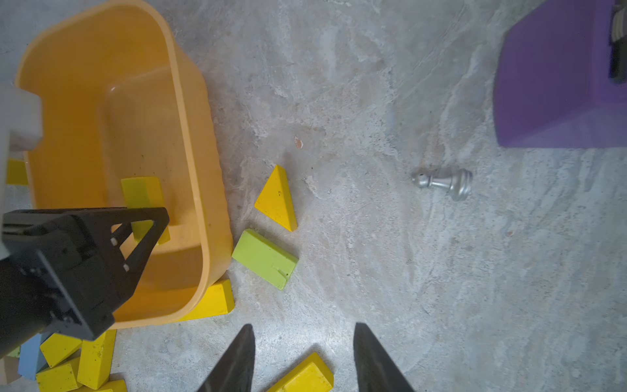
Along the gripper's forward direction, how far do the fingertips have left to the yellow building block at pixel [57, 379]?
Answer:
86 mm
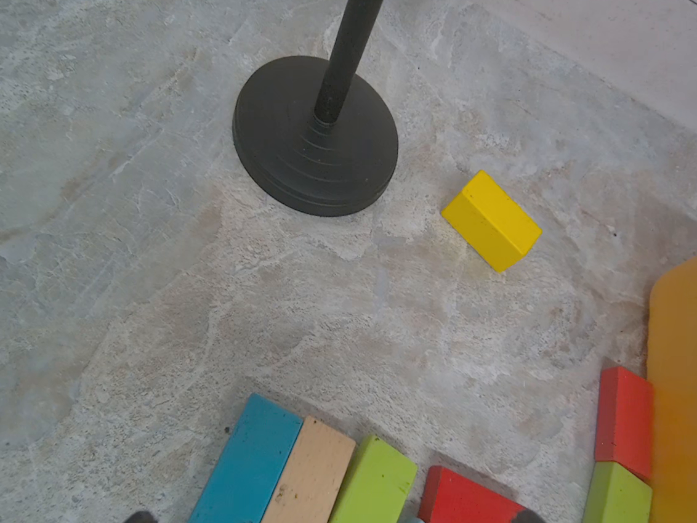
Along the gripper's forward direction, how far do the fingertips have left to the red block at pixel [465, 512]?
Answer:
77 mm
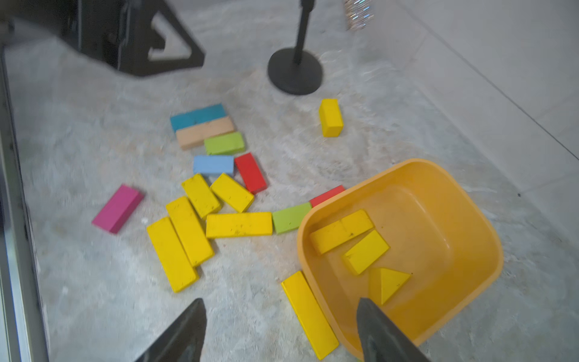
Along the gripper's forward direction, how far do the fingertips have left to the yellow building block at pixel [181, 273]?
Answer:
123 mm
